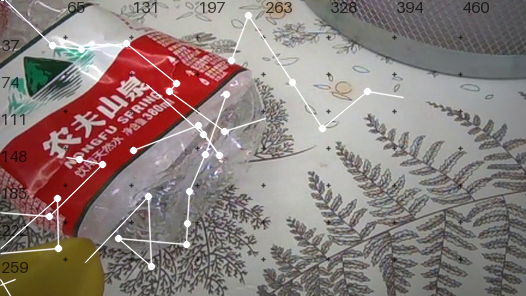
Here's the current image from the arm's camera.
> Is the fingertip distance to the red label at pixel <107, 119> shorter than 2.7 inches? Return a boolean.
False
